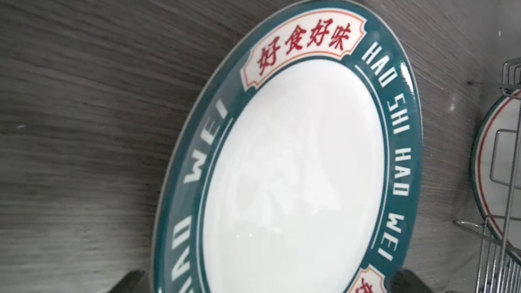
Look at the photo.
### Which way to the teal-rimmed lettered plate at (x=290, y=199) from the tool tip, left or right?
It's right for the teal-rimmed lettered plate at (x=290, y=199).

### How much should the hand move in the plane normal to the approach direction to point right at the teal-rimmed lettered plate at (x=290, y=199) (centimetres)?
The gripper should go 1.5 centimeters to the right and 2.6 centimeters down.

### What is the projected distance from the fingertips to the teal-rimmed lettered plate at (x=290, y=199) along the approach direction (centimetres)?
Something like 7.0 centimeters.

